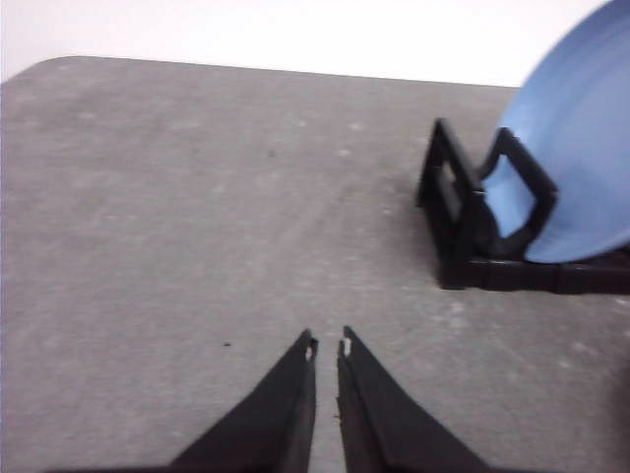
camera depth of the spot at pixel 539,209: 297 mm
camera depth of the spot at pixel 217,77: 651 mm
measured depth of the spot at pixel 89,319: 272 mm
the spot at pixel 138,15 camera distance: 654 mm
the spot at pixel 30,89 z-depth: 566 mm
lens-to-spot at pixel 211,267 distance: 318 mm
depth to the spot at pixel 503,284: 320 mm
